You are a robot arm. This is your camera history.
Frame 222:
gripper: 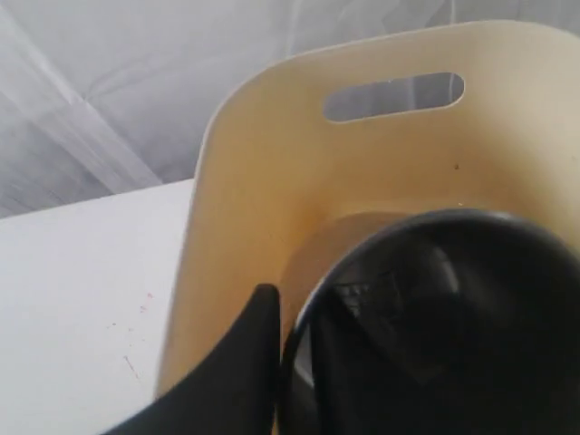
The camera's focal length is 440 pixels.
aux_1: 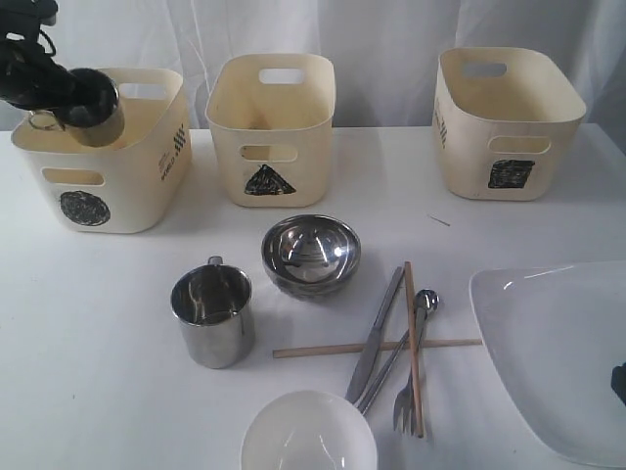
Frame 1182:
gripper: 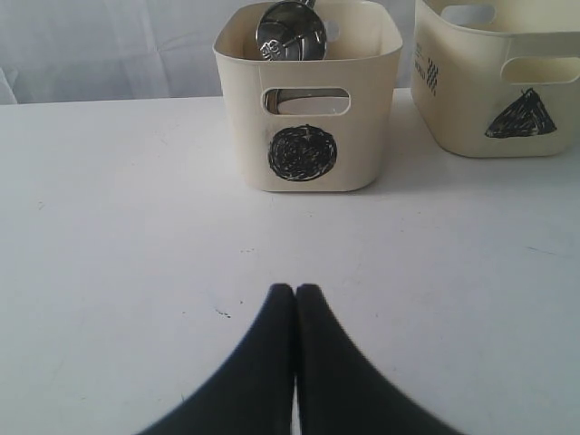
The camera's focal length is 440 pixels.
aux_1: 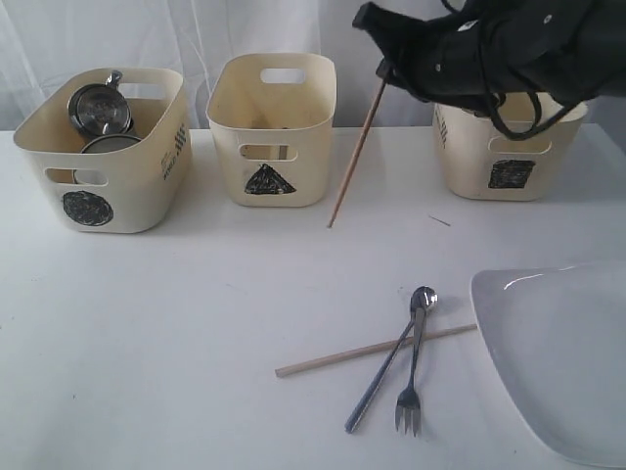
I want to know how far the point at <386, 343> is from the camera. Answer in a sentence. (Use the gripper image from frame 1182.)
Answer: The distance between the lens and the point at <386, 343> is 0.311 m.
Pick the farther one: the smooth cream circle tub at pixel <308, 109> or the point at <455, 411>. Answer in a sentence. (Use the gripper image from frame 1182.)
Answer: Given the smooth cream circle tub at pixel <308, 109> and the point at <455, 411>, the farther one from the lens is the smooth cream circle tub at pixel <308, 109>.
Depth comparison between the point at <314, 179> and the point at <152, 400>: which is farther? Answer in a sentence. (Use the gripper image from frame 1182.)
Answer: Of the two, the point at <314, 179> and the point at <152, 400>, the farther is the point at <314, 179>.
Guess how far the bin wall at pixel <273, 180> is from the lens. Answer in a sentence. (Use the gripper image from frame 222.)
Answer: The camera is separated from the bin wall at pixel <273, 180> by 0.258 m.
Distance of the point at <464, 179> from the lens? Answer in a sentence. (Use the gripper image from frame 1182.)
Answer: The point at <464, 179> is at a depth of 0.480 m.
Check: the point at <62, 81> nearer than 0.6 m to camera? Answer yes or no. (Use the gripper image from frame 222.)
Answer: Yes.
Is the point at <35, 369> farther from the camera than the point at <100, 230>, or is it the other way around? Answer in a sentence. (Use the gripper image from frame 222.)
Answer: Ranking the point at <35, 369> and the point at <100, 230> by depth, the farther comes out as the point at <100, 230>.
